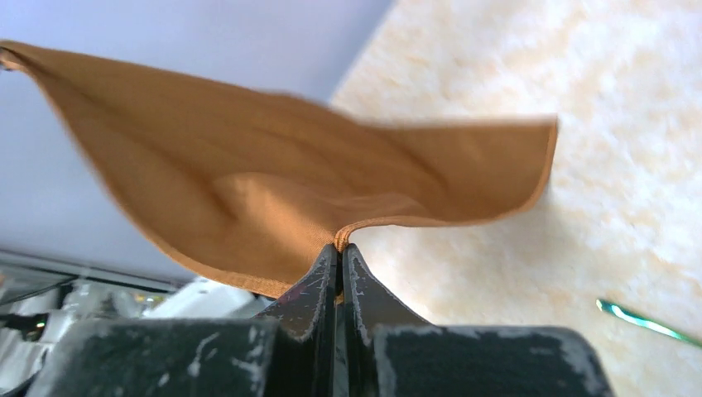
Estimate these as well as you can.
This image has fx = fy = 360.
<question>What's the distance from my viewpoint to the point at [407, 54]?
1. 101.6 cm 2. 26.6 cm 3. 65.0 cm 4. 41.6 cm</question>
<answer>3</answer>
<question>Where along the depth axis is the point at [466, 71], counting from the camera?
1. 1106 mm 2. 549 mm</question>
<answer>2</answer>
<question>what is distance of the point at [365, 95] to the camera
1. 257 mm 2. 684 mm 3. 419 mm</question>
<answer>2</answer>
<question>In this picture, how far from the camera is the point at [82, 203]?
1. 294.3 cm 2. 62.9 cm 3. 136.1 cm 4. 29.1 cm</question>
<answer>2</answer>
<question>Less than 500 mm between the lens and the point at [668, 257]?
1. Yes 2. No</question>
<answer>1</answer>
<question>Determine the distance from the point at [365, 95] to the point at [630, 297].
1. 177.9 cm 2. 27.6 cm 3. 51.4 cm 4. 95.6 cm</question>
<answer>3</answer>
